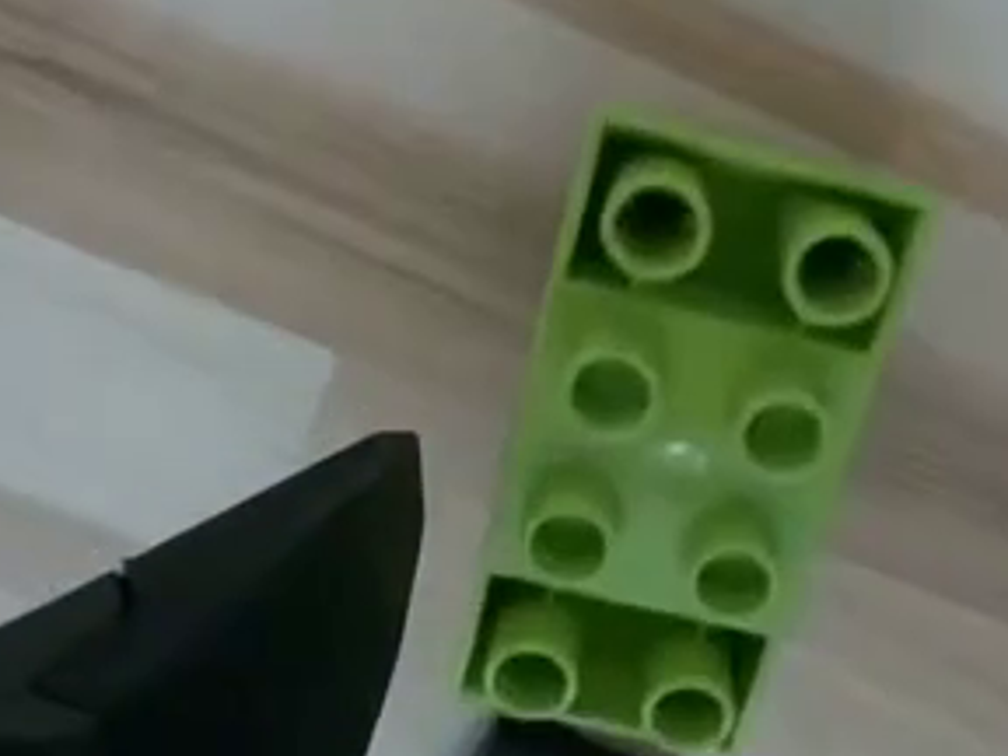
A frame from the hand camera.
- Do you know how wide the light green brick at column 691, row 432 is (cm)? Return JSON.
- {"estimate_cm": 3.1}
